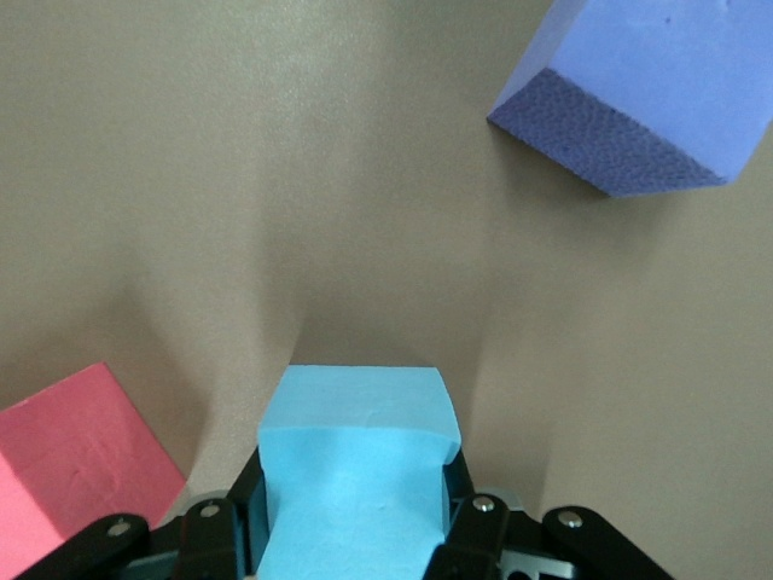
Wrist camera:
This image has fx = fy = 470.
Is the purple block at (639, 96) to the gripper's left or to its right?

My answer: right.

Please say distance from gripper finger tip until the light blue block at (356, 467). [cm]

3.7 centimetres in a straight line.

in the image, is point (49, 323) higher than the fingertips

Yes.

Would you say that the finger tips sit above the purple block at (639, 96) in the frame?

No.

